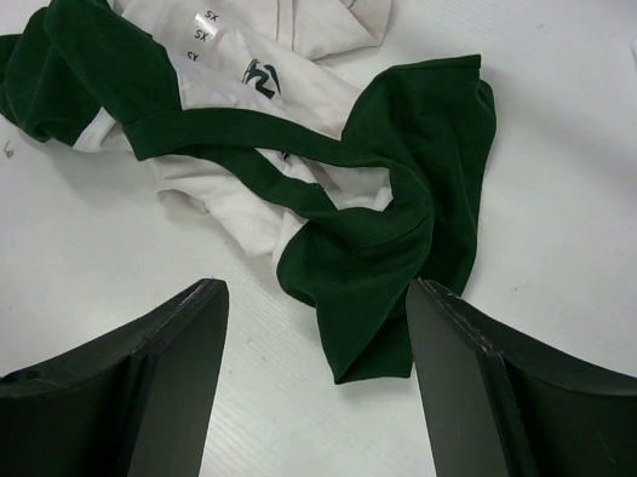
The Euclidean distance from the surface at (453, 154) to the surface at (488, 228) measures 6.1 centimeters.
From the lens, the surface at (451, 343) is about 10.2 centimeters away.
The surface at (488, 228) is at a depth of 34.5 centimeters.
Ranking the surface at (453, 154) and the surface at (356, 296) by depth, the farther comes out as the surface at (453, 154).
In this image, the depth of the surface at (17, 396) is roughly 5.2 centimeters.
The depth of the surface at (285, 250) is 29.2 centimeters.
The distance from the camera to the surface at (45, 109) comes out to 33.2 centimeters.
